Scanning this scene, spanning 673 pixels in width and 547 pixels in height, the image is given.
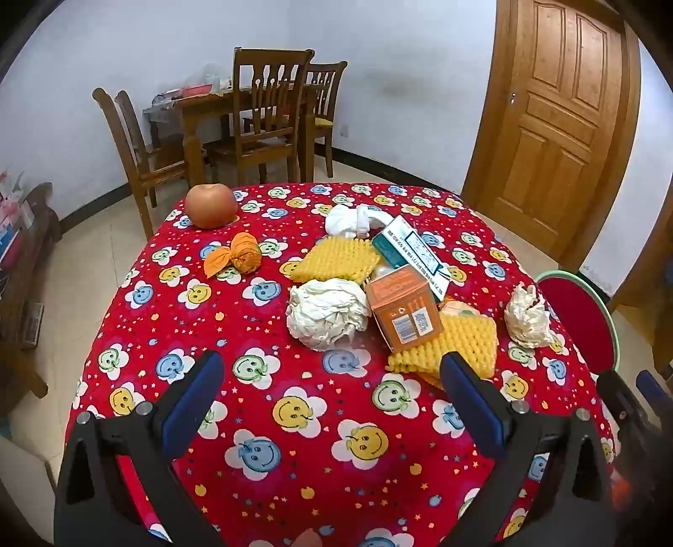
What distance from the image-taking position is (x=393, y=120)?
1.624 meters

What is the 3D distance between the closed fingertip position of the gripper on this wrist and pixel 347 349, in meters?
0.085

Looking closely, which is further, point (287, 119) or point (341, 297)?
point (287, 119)

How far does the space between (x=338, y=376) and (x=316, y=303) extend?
5.9 cm

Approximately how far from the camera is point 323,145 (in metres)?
2.173

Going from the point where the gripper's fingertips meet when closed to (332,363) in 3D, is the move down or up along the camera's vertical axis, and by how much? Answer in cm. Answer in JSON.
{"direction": "down", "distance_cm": 3.3}

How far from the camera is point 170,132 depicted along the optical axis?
1.638 metres

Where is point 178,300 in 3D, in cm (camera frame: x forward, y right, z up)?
(23.3, -16.1, -2.3)

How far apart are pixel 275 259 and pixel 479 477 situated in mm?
291

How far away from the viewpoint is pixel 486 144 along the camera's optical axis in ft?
4.208

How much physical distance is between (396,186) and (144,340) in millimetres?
478

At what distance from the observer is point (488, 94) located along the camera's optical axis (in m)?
1.041

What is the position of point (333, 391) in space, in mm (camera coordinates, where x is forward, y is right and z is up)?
(180, 0, -84)

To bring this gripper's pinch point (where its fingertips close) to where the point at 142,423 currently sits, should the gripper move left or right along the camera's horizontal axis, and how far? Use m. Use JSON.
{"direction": "left", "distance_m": 0.058}

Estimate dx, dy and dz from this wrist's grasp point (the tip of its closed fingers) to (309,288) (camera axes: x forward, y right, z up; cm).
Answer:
(6.8, -1.8, 2.7)

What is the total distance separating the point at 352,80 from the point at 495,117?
1143mm

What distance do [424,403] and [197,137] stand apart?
1229mm

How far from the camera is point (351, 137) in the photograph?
1959 mm

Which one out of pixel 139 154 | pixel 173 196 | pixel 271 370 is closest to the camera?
pixel 271 370

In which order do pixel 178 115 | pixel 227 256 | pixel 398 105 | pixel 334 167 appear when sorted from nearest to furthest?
1. pixel 227 256
2. pixel 178 115
3. pixel 398 105
4. pixel 334 167

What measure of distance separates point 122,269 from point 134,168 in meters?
0.556

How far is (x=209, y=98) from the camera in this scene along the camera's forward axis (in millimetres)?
796

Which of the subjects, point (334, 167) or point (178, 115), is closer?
point (178, 115)

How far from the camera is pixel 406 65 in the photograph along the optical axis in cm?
127.8

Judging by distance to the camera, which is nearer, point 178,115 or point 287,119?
point 178,115

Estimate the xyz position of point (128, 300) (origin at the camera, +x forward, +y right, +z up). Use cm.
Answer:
(22.1, -23.0, -2.4)

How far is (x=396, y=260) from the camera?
238mm
